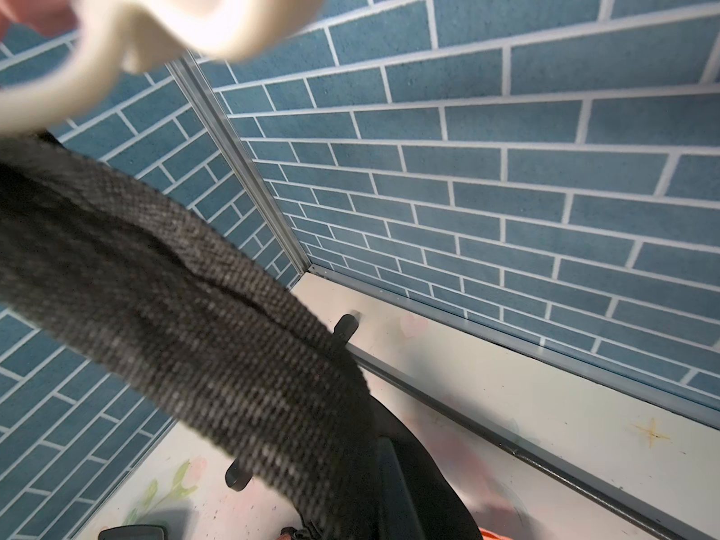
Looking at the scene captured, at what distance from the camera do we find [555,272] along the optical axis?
363 mm

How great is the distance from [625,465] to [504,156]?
35.8 cm

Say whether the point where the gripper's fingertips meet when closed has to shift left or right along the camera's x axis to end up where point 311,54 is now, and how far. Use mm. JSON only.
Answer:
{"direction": "left", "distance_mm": 59}

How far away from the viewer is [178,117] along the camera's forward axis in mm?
515

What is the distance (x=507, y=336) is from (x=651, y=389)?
17.9cm

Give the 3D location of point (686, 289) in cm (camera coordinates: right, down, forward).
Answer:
(31.5, 1.7, 28.6)

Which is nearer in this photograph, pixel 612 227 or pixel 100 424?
pixel 612 227

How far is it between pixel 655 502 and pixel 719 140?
34.0 centimetres

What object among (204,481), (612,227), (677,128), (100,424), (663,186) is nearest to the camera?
(677,128)

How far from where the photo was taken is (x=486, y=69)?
26.6cm

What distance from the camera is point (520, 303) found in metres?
0.435

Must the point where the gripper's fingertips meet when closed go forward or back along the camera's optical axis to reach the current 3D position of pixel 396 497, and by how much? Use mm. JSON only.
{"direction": "back", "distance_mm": 25}

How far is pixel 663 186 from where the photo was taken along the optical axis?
9.63 inches

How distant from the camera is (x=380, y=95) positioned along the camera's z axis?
344mm

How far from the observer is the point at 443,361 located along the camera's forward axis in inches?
19.07

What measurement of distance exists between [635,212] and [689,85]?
0.325 feet

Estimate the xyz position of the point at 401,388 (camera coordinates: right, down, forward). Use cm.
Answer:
(6.6, 17.5, 47.2)

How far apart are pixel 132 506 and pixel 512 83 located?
74.7 centimetres

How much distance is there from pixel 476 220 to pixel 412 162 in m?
0.105

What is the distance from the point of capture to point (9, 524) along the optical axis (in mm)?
464

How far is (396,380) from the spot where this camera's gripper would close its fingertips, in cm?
40.8

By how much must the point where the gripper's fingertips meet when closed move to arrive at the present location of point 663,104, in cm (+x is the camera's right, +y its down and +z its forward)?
(21.3, -16.3, 12.1)

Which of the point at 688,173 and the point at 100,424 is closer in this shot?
the point at 688,173

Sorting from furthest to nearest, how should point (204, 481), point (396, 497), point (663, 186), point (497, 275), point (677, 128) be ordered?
point (204, 481) > point (497, 275) > point (663, 186) > point (677, 128) > point (396, 497)

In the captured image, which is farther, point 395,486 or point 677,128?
point 677,128

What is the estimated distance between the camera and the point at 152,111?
48.6 centimetres

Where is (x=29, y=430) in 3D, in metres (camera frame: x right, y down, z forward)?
(-0.499, 0.226, 0.458)
